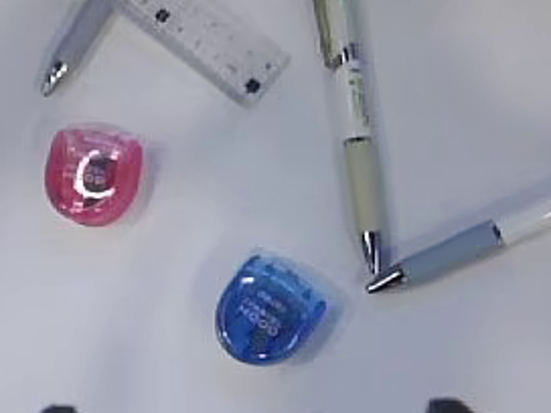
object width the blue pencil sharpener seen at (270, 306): 36 millimeters
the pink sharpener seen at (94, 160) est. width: 39 millimeters
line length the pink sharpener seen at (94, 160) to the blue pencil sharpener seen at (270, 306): 95 millimeters
